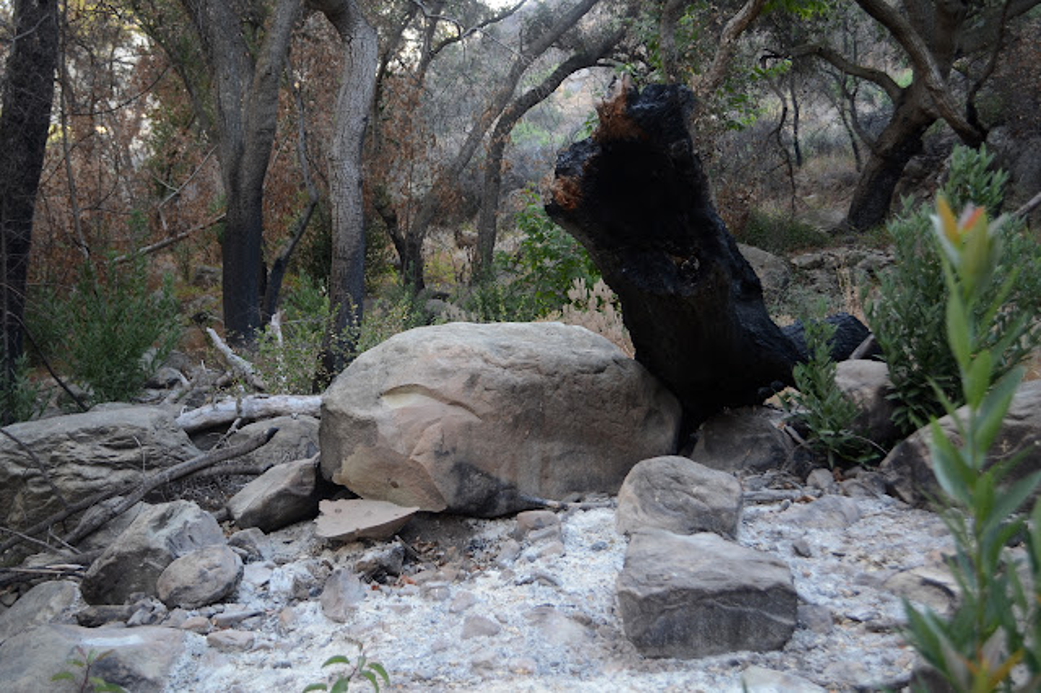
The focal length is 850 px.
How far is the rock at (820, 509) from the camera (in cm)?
332.2
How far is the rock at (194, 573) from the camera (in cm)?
323.6
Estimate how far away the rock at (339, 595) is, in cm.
311.9
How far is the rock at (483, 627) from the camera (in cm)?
273.2
